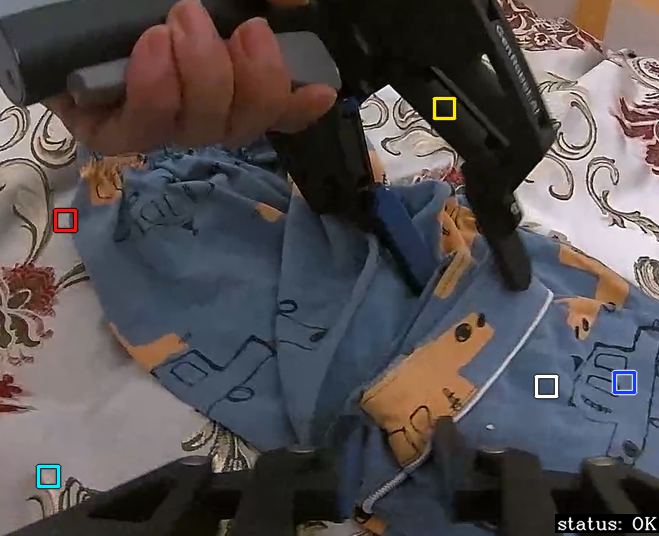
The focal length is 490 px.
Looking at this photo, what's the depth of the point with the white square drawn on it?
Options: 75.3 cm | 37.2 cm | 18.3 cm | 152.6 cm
18.3 cm

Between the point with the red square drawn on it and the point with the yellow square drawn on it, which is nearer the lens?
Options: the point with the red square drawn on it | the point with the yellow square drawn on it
the point with the yellow square drawn on it

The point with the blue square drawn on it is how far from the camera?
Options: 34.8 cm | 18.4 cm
18.4 cm

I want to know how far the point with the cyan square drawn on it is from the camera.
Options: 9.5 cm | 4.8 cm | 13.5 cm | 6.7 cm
13.5 cm

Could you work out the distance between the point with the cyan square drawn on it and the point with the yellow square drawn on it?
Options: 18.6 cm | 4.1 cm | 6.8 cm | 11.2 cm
18.6 cm

